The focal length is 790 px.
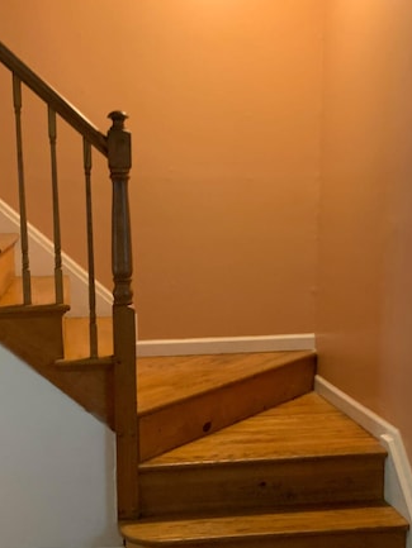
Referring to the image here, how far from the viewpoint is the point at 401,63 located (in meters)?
3.03

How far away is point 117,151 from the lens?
280cm

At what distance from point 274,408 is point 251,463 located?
773 mm

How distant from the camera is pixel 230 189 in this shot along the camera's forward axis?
13.1ft

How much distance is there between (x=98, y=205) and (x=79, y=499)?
153 cm

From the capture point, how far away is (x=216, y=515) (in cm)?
291

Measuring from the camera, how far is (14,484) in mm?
2849

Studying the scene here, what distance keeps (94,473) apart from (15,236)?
133 centimetres

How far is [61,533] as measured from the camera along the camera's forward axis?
289cm

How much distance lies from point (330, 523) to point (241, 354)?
127 centimetres

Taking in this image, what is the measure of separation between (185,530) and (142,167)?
6.06 feet

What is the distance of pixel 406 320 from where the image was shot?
2.96 m

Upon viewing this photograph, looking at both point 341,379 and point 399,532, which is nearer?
point 399,532

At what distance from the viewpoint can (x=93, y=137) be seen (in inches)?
111

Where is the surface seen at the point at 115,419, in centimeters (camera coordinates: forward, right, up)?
(286, -33, -54)

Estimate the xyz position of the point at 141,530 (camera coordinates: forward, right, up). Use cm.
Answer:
(276, -23, -92)

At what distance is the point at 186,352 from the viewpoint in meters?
3.98

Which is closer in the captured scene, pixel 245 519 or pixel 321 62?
pixel 245 519

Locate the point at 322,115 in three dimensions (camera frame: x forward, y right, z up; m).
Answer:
(4.01, 0.57, 0.76)

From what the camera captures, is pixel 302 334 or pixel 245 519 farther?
pixel 302 334

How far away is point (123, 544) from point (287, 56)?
7.99 feet
